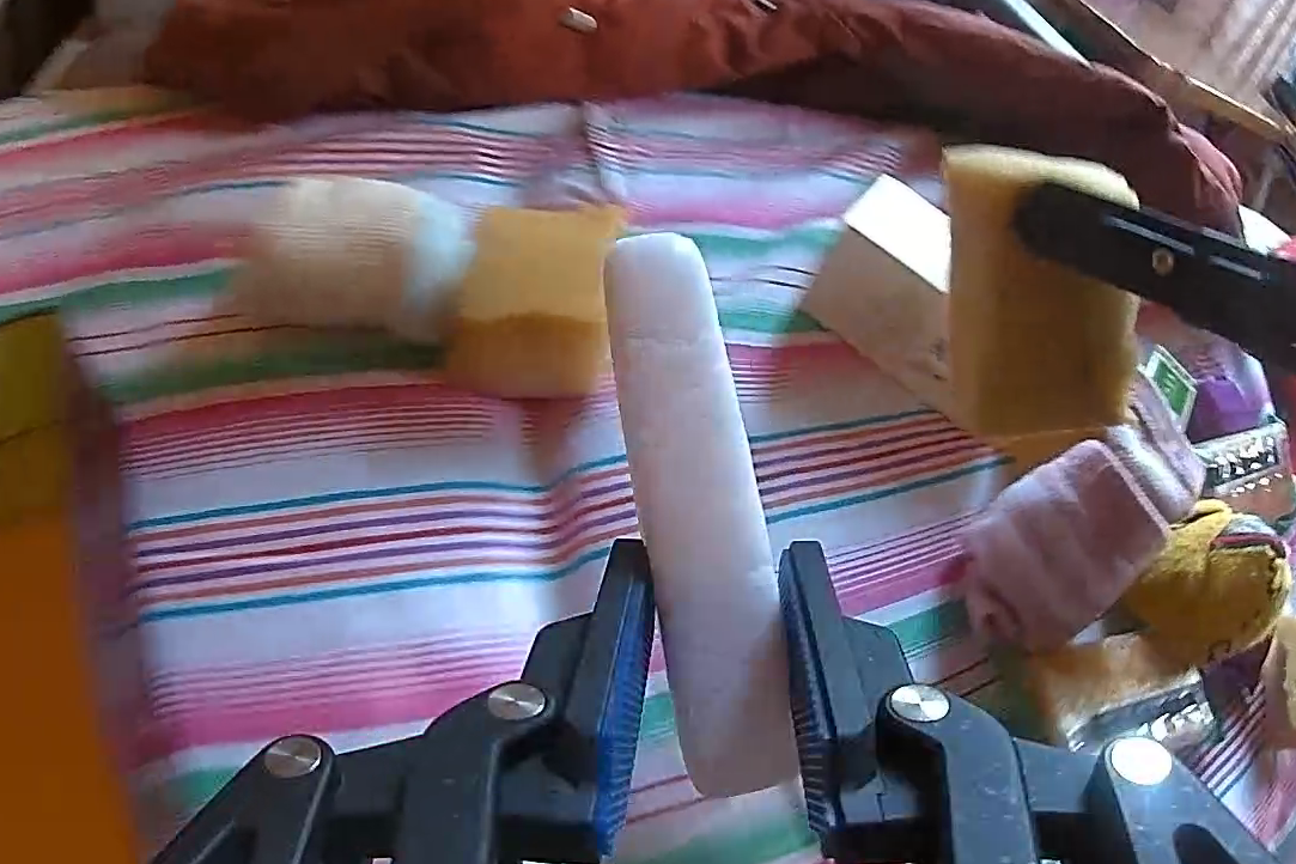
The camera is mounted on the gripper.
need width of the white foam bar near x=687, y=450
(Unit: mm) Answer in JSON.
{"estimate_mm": 19}
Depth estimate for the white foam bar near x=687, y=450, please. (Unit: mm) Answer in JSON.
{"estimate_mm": 114}
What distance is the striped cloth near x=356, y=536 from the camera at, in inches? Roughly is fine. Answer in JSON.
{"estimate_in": 8}
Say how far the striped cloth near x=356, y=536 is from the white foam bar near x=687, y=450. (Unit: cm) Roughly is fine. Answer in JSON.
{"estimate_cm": 14}
